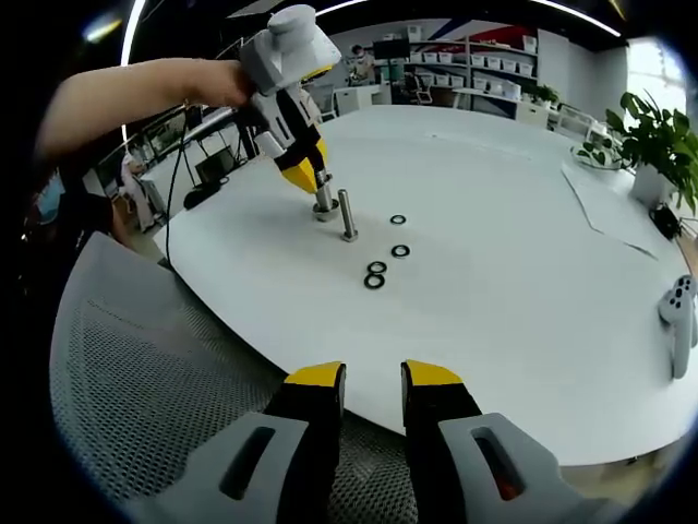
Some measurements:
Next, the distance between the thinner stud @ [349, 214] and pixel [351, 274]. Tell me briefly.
The distance is about 6.5 cm.
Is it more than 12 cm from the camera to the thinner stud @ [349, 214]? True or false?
True.
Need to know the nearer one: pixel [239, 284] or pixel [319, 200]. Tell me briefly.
Pixel [239, 284] is nearer.
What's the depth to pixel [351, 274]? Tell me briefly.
Looks like 22.8 cm.
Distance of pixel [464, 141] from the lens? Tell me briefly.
48.0 cm, roughly.
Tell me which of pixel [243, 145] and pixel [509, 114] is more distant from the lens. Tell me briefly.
The farther one is pixel [509, 114].
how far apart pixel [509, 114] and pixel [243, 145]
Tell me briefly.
About 372.9 cm.
